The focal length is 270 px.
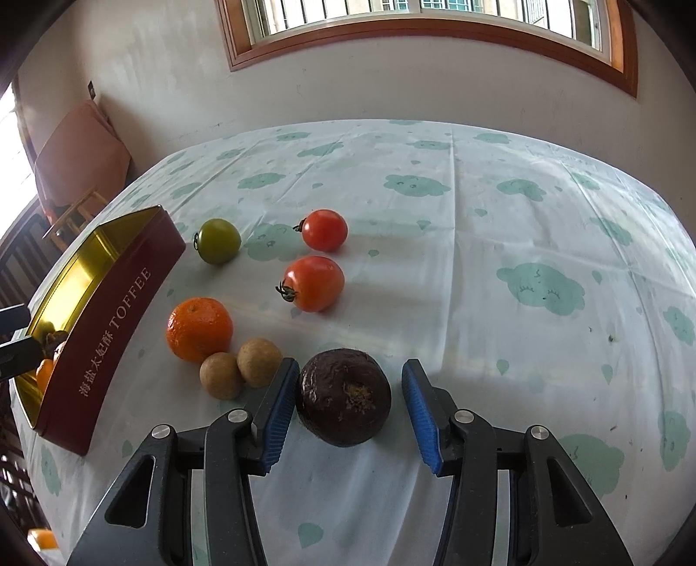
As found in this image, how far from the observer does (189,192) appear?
332 mm

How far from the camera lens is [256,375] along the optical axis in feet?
0.384

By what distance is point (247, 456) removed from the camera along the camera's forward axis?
62 mm

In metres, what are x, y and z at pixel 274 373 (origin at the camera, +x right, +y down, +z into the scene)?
(-0.036, 0.038, 0.121)

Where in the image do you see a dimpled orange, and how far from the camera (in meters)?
[199,329], 0.125 meters

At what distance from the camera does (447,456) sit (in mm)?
62

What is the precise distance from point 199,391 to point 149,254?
0.136 metres

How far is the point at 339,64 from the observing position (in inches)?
26.23

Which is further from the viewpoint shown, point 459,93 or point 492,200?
point 459,93

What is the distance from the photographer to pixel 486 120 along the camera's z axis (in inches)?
25.04

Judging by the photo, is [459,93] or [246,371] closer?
[246,371]

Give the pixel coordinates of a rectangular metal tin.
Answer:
[117, 331]

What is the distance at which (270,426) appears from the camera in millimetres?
73

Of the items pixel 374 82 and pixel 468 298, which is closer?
pixel 468 298

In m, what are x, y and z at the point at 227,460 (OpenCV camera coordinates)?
(-0.032, 0.043, 0.055)

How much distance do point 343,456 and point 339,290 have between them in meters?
0.088

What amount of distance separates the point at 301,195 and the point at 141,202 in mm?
377

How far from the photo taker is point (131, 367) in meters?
0.145
